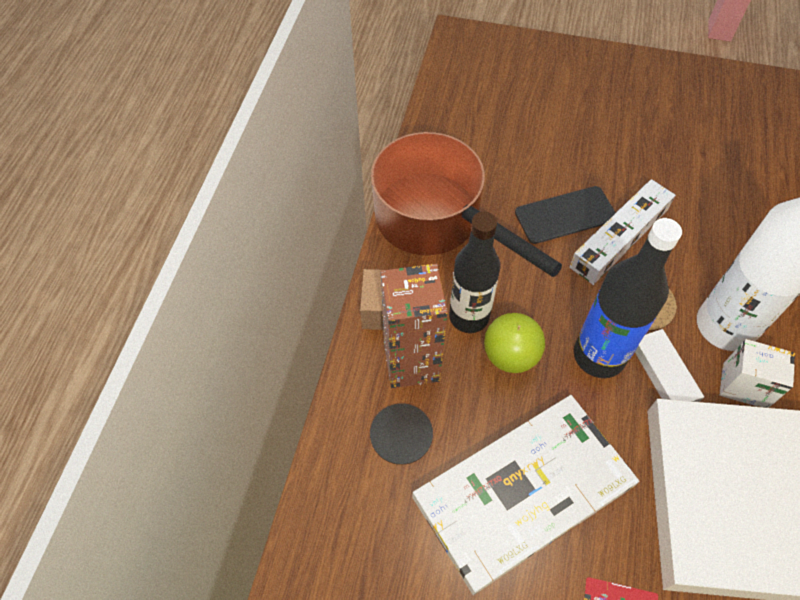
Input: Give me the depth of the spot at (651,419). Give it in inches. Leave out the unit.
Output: 37.6
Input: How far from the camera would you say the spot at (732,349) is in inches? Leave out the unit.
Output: 40.1
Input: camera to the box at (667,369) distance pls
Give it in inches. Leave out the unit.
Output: 38.7
